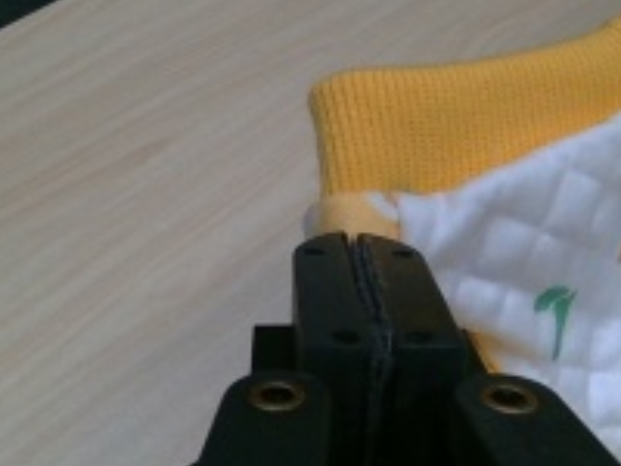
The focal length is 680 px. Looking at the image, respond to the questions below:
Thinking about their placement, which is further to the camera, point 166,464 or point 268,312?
point 268,312

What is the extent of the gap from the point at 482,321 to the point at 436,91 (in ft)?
0.128

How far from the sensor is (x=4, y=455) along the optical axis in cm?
22.1

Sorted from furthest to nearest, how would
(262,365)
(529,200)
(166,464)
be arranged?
(166,464) → (529,200) → (262,365)

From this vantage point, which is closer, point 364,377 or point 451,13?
point 364,377

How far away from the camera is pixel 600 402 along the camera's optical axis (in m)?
0.125

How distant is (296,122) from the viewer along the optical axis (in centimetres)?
30.0

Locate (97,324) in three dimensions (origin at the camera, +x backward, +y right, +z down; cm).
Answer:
(-24.7, -7.9, 3.4)

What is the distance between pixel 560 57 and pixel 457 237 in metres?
0.035

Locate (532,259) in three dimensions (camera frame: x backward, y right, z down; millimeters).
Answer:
(-114, 37, 5)

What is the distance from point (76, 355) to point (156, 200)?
0.072 m

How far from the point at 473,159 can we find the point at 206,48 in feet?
0.787

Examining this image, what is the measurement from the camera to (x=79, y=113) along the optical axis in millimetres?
305

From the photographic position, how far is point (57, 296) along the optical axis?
0.254 meters

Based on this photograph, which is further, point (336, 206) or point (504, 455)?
point (336, 206)

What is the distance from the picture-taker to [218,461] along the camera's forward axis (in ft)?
0.200

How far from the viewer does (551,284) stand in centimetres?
11.9

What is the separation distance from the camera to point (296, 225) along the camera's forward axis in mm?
271

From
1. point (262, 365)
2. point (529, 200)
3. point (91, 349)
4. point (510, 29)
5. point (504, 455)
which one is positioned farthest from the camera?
point (510, 29)

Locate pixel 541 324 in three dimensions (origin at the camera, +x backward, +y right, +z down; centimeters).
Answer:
(-12.0, 4.1, 1.6)

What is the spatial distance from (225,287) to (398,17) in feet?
0.554

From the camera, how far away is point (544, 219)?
0.361 feet
